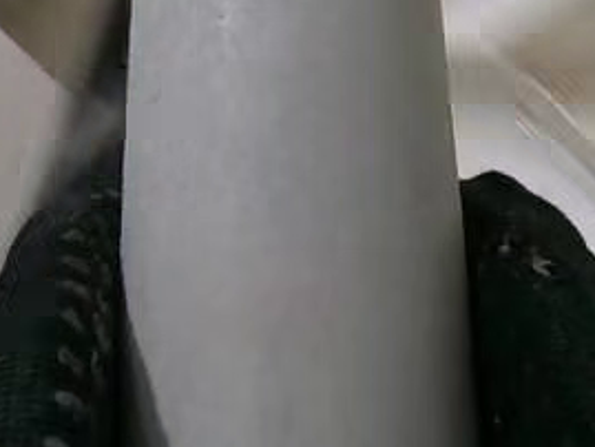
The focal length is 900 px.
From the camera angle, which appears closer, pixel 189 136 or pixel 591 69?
pixel 189 136

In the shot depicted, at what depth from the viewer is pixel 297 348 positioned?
7.2 centimetres

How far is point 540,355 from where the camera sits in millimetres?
71

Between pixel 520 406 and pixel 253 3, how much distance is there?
41 mm

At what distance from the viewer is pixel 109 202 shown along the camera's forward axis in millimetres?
91

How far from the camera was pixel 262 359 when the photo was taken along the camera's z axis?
7.2 cm

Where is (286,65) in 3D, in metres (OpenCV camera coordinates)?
(-0.001, -0.014, 0.079)

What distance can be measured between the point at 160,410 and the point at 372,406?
17 millimetres

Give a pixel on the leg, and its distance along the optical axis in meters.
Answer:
(297, 198), 0.076 meters

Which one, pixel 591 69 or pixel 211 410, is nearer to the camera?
pixel 211 410

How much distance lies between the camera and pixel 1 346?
0.068 meters

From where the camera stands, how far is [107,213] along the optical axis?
0.291 feet

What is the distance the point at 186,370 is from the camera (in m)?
0.073

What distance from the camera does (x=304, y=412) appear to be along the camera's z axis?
0.233 ft

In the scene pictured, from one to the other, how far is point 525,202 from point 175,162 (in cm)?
3.3

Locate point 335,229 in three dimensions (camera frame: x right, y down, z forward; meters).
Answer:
(0.003, 0.000, 0.076)
